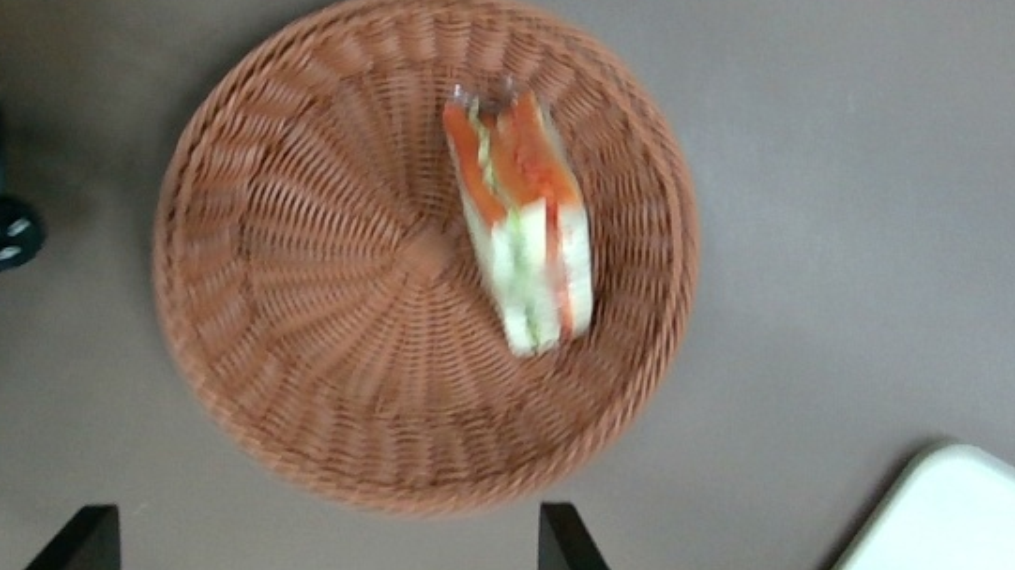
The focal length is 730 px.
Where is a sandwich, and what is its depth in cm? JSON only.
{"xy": [520, 222], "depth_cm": 31.0}
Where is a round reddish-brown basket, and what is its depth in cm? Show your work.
Location: (314, 289)
Opposite edges: (154, 251), (696, 251)
Size in pixels = 696 - 154 = 542 px
True size ~ 28.8 cm
Depth = focal length * true size / size in pixels = 730 * 28.8 / 542 = 38.8 cm
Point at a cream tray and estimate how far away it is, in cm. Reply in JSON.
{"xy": [942, 550], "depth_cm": 50.3}
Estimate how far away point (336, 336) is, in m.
0.433
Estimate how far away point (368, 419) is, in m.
0.443
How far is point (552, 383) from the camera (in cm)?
44.0
